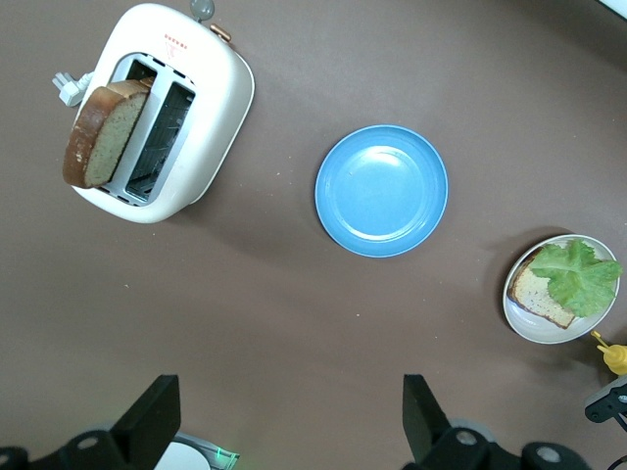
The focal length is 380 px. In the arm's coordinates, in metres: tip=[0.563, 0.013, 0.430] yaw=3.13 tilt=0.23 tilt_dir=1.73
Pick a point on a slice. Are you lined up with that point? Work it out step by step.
Slice: at (105, 122)
Spot straight below the gripper: (298, 191)
Error right in the image ~ -0.160 m
Error up in the image ~ 0.108 m
Image right, in the arm's axes = (cos(yaw), sin(yaw)) = (cos(3.13), sin(3.13)) = (-1.000, 0.012)
Image up, in the arm's axes = (-sin(yaw), cos(yaw)) = (-0.012, -1.000)
Move = error right * image right + error up * image up = -0.160 * (-1.000, 0.012) + 0.108 * (-0.012, -1.000) = (0.159, -0.110) m
Goal = tip + move = (0.563, 0.013) + (0.159, -0.110) = (0.722, -0.097) m
Distance to move = sqrt(0.159**2 + (-0.110)**2) = 0.193 m
Lined up (within 0.02 m)? 0.193 >= 0.02, so no
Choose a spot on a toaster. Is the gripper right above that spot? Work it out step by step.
Toaster: at (192, 117)
Spot straight below the gripper: (298, 191)
Error right in the image ~ -0.103 m
Error up in the image ~ 0.112 m
Image right, in the arm's axes = (cos(yaw), sin(yaw)) = (cos(3.13), sin(3.13)) = (-1.000, 0.012)
Image up, in the arm's axes = (-sin(yaw), cos(yaw)) = (-0.012, -1.000)
Move = error right * image right + error up * image up = -0.103 * (-1.000, 0.012) + 0.112 * (-0.012, -1.000) = (0.102, -0.113) m
Goal = tip + move = (0.563, 0.013) + (0.102, -0.113) = (0.665, -0.100) m
Distance to move = sqrt(0.102**2 + (-0.113)**2) = 0.152 m
Lined up (within 0.02 m)? 0.152 >= 0.02, so no
